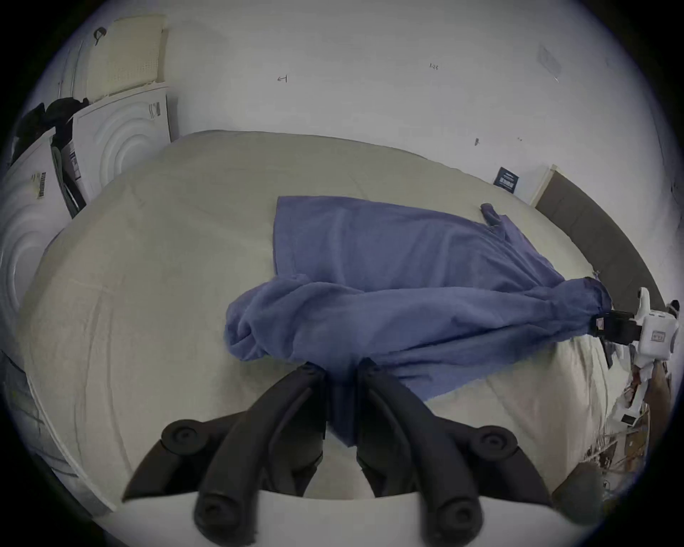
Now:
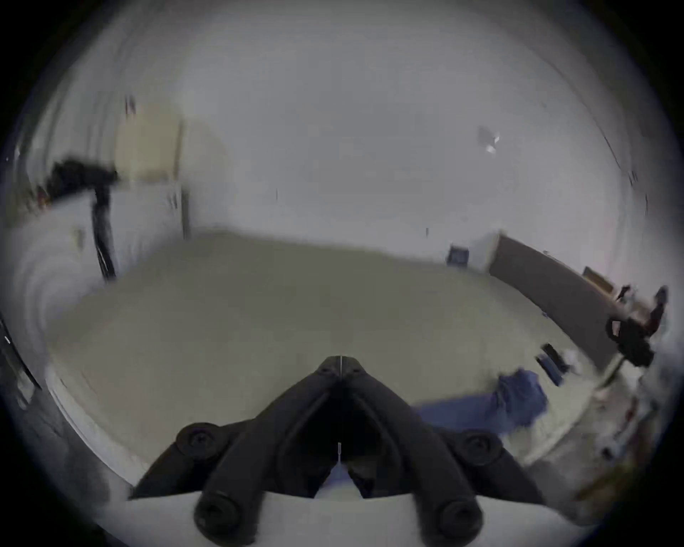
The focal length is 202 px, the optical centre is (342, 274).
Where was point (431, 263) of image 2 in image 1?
[476, 180]
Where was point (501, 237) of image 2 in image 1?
[555, 173]
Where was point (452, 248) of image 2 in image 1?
[501, 171]
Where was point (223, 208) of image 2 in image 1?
[218, 106]
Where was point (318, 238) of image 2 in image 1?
[339, 132]
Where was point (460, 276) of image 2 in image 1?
[513, 202]
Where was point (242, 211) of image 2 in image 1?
[241, 106]
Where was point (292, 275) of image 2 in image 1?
[301, 161]
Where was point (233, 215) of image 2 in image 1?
[231, 112]
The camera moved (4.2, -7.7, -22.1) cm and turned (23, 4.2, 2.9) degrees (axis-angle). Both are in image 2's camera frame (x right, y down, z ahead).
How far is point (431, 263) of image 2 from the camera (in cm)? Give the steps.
In image 1: (476, 180)
Lens distortion: too large to triangulate
Depth by eye ≈ 113.0 cm
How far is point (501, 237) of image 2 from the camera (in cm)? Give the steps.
In image 1: (555, 173)
Lens distortion: too large to triangulate
Depth by eye ≈ 114.4 cm
